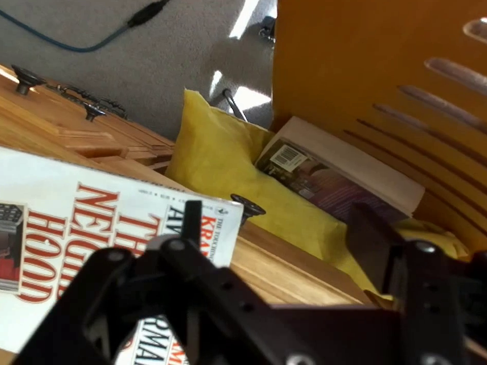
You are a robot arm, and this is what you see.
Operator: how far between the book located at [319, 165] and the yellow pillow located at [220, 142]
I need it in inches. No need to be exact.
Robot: About 5 in, straight-line.
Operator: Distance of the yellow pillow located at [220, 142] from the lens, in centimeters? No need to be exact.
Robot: I'd say 47 cm.
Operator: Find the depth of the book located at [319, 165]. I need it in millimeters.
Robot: Around 420 mm.
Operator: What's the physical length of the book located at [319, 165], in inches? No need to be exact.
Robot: It's 7 in long.
